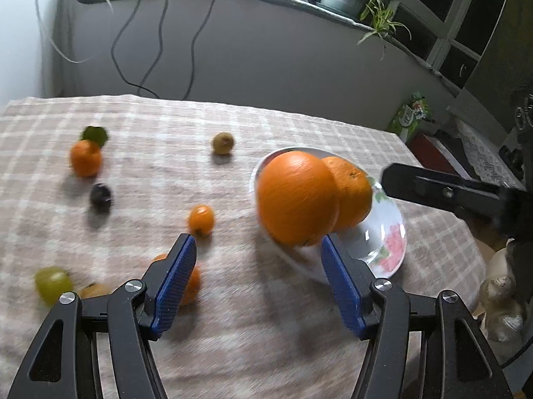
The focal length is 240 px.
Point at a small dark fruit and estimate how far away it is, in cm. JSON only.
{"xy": [100, 192], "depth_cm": 18.3}
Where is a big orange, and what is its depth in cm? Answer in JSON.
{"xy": [296, 192], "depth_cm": 16.1}
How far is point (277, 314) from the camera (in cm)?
16.9
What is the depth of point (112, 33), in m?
0.426
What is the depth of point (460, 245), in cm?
29.8
